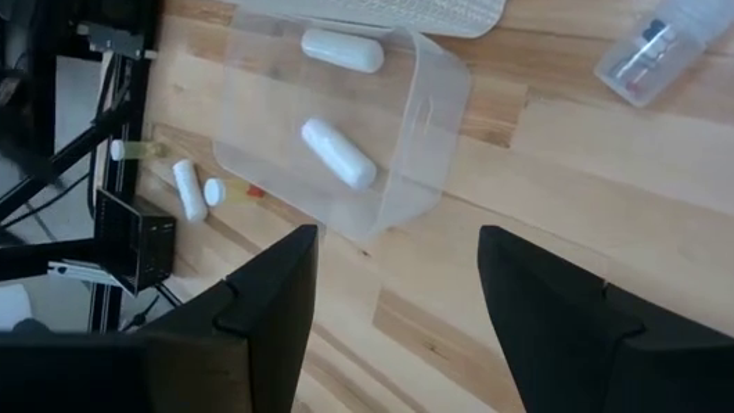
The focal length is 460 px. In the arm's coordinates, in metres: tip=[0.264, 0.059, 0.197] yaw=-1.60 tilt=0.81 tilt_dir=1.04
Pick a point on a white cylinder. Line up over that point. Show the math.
White cylinder: pixel (348, 162)
Where the gripper would land: (617, 197)
Error right in the image ≈ -0.188 m
Error up in the image ≈ 0.020 m
Image right, in the arm's axes = (cos(yaw), sin(yaw)) = (cos(-1.60), sin(-1.60)) = (-0.029, -1.000)
Image up, in the arm's axes = (-sin(yaw), cos(yaw)) = (1.000, -0.029)
Move = error right × image right + error up × image up = -0.188 × (-0.029, -1.000) + 0.020 × (1.000, -0.029) = (0.025, 0.187) m
Goal = tip + move = (0.264, 0.059) + (0.025, 0.187) = (0.289, 0.246) m
Length of the move = √(0.025² + 0.187²) = 0.189 m
Lined up before the move (within 0.02 m)? 0.189 ≥ 0.02, so no
